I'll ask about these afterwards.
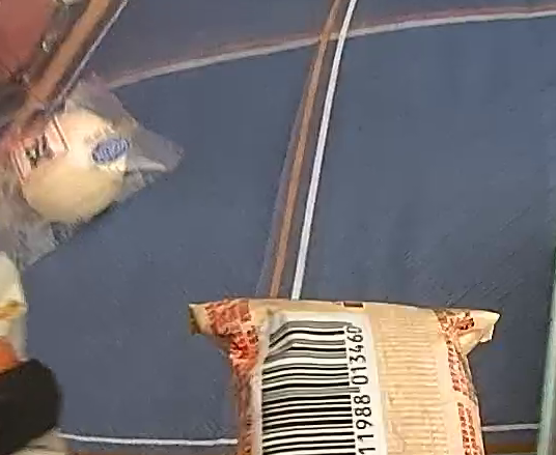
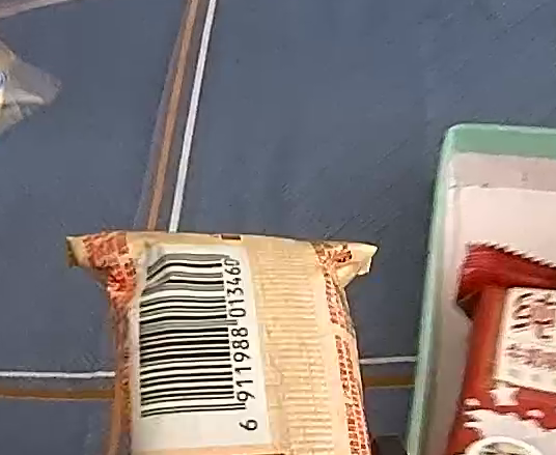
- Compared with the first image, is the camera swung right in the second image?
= yes
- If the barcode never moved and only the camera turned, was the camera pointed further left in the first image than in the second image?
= yes
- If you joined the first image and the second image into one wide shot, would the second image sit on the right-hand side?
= yes
